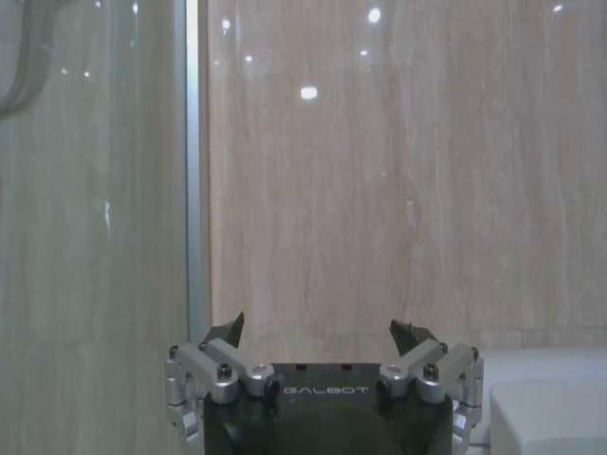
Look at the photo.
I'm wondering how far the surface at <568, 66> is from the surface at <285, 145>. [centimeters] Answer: 54.0 cm
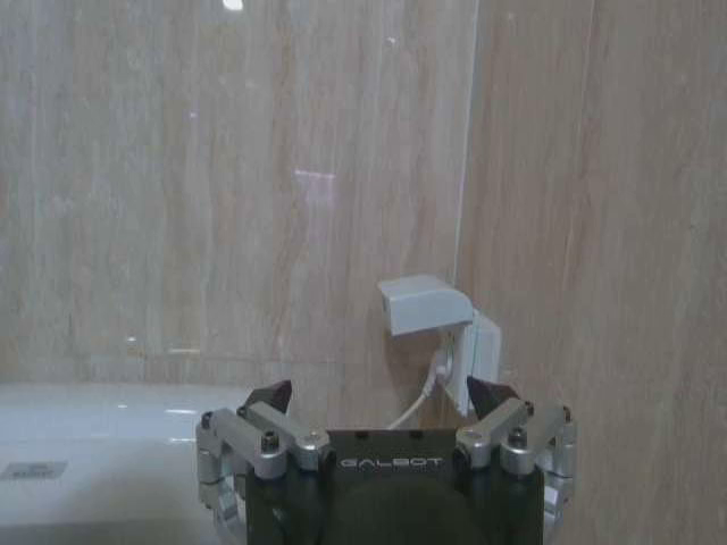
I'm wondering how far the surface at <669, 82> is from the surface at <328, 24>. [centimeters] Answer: 42.2 cm
